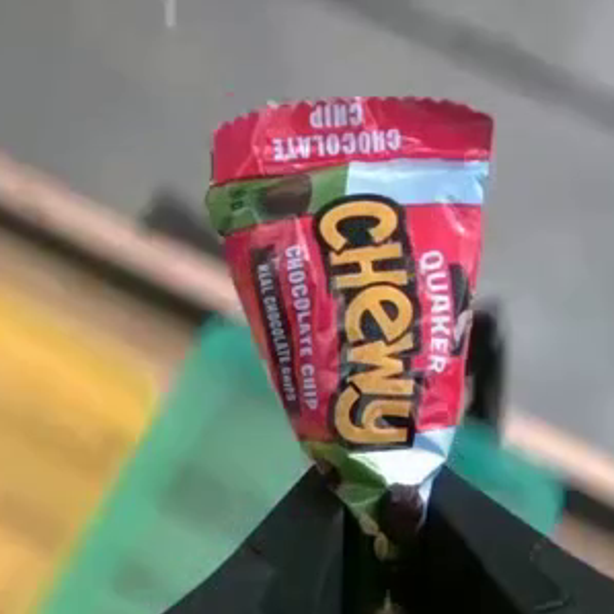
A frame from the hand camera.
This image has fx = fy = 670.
1. What gripper opening do I need for the red bar? Measure in centimetres.
3.0
2. I need the length of the red bar. Measure in centimetres.
4.7
